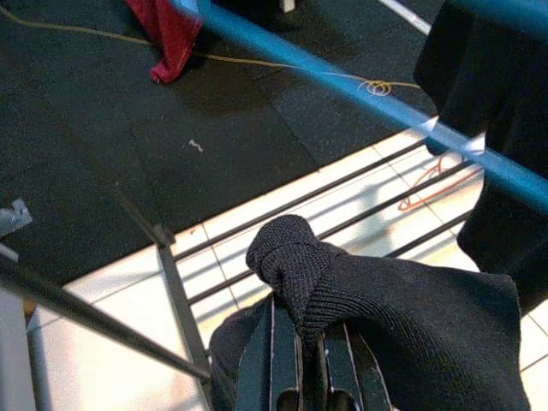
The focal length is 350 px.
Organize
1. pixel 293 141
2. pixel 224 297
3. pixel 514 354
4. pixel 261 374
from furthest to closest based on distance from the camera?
pixel 293 141
pixel 224 297
pixel 514 354
pixel 261 374

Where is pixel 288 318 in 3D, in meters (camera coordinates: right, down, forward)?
(0.003, 0.027, 0.084)

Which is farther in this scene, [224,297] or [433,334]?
[224,297]

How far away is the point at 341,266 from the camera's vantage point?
91 mm

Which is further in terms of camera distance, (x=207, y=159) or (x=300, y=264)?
(x=207, y=159)

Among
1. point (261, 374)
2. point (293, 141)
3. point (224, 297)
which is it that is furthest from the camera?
point (293, 141)

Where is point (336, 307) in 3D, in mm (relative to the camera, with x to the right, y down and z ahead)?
(14, 24, 82)

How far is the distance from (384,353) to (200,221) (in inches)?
35.20

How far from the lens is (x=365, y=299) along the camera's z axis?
85 mm

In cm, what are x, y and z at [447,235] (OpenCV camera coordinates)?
(44.4, 7.1, 88.8)

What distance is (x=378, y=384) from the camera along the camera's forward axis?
7.0cm

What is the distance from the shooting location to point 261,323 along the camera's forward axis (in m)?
0.084

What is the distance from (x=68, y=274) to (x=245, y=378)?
1.002m

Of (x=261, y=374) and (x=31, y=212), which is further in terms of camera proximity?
(x=31, y=212)

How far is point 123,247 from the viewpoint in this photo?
0.933m

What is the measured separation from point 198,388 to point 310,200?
544mm

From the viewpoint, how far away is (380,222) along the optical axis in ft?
3.024

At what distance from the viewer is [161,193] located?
1004 millimetres

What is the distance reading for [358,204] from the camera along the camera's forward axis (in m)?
0.958

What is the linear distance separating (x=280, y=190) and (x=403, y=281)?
35.29 inches

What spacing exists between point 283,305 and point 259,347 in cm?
1.4

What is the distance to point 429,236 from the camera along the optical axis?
76.5 centimetres

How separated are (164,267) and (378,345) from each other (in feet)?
2.397
